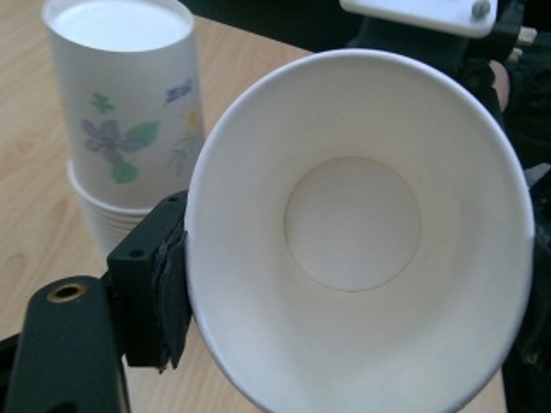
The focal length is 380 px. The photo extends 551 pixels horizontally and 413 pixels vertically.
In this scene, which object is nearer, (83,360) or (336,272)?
(83,360)

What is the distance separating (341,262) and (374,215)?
1.8 cm

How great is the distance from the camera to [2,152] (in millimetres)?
316

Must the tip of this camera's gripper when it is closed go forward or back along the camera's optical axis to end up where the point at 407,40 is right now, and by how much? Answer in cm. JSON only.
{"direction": "forward", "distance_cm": 4.8}

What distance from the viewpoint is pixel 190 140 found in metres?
0.178

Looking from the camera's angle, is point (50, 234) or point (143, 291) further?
point (50, 234)

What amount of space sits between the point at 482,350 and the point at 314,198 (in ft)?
0.197

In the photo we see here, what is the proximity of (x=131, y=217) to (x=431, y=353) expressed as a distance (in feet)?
0.514

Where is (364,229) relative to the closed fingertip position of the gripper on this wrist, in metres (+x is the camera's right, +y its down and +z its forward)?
(0.011, 0.000, 0.002)

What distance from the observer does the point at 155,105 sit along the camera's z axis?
0.155m

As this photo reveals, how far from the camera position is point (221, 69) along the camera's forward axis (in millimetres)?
440

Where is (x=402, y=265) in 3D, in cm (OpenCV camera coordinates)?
(3.9, 1.8, 11.2)

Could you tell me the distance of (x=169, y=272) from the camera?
73 mm

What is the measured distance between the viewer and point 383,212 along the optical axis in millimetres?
112

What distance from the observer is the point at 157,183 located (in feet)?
0.592

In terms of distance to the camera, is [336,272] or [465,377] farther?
[336,272]

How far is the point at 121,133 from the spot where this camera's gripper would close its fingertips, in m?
0.100

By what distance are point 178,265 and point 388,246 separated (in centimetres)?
6.5

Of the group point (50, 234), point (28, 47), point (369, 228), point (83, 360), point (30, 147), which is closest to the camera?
point (83, 360)

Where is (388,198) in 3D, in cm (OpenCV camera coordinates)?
(3.4, -0.2, 10.9)

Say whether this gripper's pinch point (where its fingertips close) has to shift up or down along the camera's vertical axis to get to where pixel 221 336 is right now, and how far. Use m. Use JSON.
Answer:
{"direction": "down", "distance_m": 0.019}

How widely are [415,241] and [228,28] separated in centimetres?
47.5

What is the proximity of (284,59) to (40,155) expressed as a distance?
0.298m

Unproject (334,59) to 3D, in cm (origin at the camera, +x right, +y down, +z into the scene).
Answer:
(1.2, -3.0, 7.6)

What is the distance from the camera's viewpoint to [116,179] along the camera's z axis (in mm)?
175

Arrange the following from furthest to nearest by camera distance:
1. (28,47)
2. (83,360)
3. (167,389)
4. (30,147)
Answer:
(28,47), (30,147), (167,389), (83,360)

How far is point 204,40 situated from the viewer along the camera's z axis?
473mm
